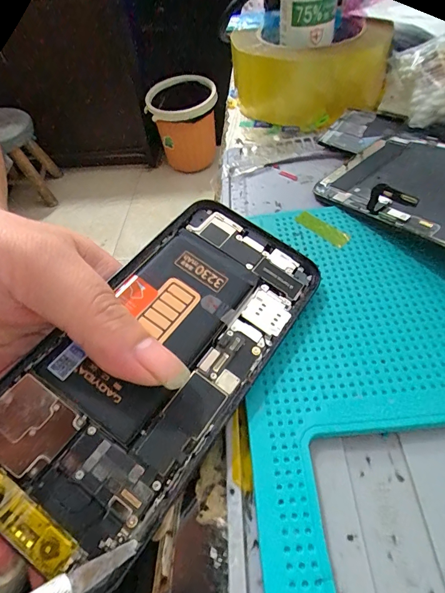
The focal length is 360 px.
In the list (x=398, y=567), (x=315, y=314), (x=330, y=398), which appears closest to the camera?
(x=398, y=567)

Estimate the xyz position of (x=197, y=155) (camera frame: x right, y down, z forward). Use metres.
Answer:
(-0.105, -0.590, 1.504)

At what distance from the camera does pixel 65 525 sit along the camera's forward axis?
0.112 metres

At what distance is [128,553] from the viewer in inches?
4.16

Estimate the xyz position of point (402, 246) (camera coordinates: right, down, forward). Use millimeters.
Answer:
(87, -24, 174)

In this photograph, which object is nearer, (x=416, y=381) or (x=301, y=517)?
(x=301, y=517)

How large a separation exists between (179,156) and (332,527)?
157.4 centimetres

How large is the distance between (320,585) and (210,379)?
2.71 inches

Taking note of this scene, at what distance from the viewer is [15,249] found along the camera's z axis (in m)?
0.120

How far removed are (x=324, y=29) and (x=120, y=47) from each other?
1.324m

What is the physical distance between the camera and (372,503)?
0.391ft

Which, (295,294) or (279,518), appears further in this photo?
(295,294)

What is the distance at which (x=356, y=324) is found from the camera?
0.504 feet

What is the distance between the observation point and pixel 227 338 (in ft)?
0.472

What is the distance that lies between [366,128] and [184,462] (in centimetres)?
22.9

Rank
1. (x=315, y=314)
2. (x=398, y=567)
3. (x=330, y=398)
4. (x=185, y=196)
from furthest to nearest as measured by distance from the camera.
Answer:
(x=185, y=196), (x=315, y=314), (x=330, y=398), (x=398, y=567)

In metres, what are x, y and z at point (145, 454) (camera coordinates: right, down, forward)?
(-0.026, 0.053, 0.121)

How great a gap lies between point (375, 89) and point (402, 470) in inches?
9.55

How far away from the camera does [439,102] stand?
229 millimetres

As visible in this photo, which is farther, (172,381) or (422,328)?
(422,328)

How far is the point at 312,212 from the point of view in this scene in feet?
0.666

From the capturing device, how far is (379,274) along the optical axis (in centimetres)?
16.9

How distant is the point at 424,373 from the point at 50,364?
0.456 ft
